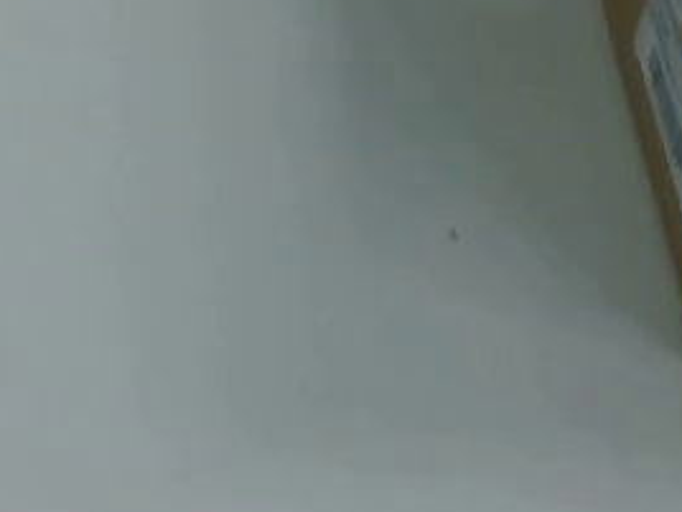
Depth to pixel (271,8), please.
Maybe 524 mm.
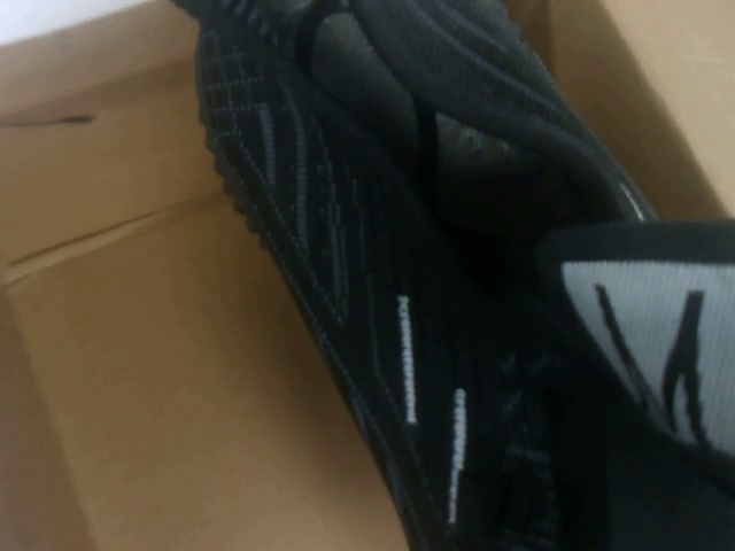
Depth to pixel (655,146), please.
Maybe 212 mm.
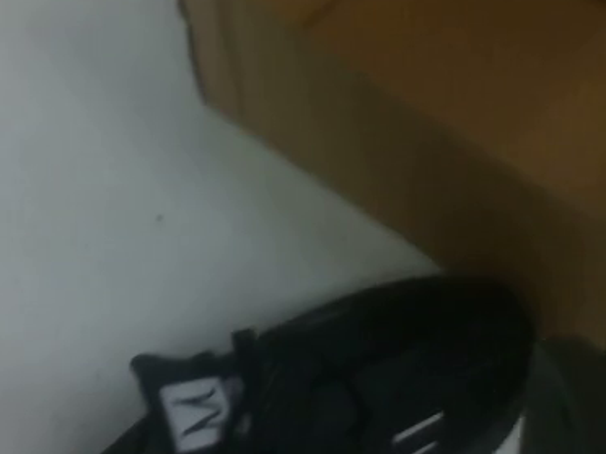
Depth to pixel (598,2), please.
Maybe 589 mm.
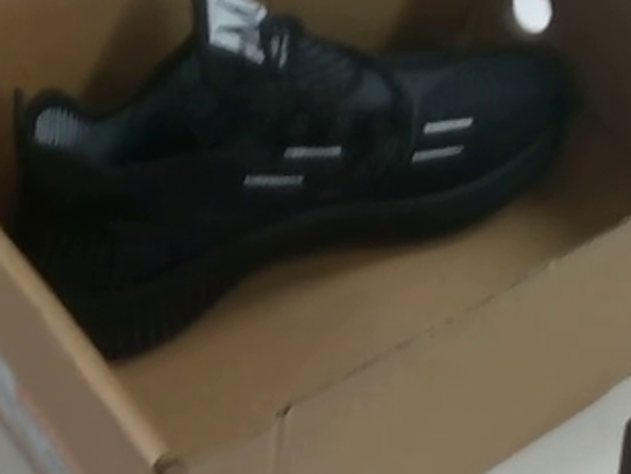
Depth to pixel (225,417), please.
Maybe 465 mm.
